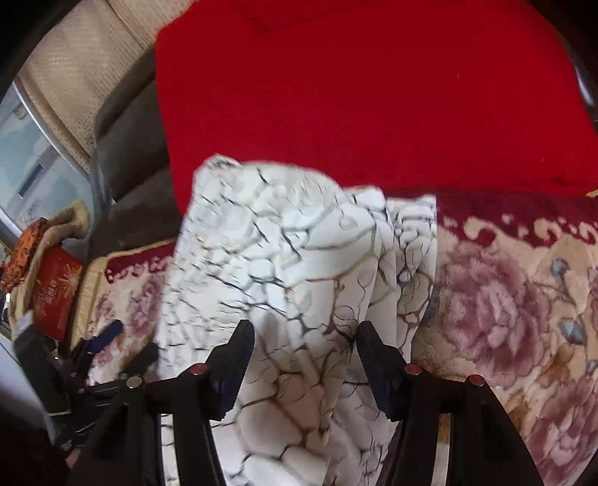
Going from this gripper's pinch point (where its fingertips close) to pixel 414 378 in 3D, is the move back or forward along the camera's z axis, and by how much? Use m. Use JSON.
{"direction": "back", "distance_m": 0.060}

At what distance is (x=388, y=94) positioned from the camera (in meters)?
0.228

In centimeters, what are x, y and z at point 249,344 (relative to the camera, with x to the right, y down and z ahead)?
(-2.7, 4.1, 10.7)

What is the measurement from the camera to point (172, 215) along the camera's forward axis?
450mm

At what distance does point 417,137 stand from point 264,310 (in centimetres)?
29.2

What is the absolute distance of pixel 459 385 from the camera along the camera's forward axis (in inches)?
2.54

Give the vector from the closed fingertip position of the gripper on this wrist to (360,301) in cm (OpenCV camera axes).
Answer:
(3.2, -1.4, 0.1)

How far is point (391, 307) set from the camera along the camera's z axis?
14.1 centimetres

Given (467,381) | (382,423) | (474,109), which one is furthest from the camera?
(474,109)

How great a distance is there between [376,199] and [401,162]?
14.8 cm

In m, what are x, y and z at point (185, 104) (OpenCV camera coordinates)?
(-0.157, -0.208, 0.223)

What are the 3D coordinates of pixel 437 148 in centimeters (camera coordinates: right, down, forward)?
(18.7, -15.9, 25.5)

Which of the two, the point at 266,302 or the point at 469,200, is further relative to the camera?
the point at 469,200

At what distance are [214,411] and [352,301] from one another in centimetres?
9.4

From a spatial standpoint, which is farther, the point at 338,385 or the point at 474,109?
the point at 474,109

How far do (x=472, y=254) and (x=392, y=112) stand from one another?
0.205m

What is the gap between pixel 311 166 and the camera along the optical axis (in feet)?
0.951

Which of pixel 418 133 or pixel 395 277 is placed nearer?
pixel 395 277

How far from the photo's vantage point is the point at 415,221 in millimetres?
186

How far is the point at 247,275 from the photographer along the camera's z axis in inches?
6.62

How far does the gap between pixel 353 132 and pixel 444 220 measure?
0.160 metres

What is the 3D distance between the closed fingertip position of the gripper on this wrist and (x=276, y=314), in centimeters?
2.4

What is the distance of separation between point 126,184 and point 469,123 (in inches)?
32.30

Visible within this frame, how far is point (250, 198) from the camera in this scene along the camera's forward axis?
187 millimetres

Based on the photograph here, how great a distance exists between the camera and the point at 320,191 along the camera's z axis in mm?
163

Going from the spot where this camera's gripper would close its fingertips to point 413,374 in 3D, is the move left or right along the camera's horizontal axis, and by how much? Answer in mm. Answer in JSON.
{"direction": "right", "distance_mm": 40}

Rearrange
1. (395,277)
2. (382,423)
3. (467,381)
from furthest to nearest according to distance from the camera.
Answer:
(395,277) → (382,423) → (467,381)
